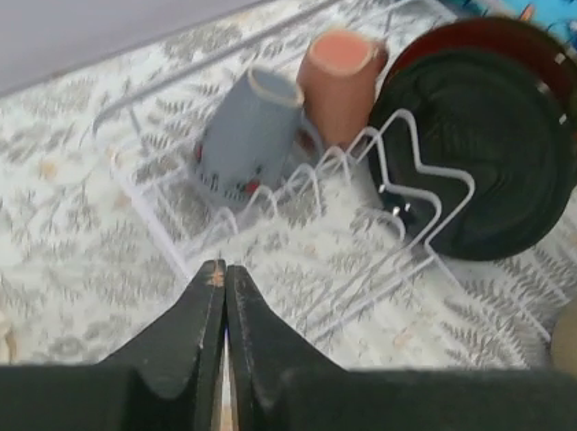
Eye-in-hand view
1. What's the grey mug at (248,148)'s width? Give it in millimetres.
97mm
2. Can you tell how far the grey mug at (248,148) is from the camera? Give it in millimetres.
377mm
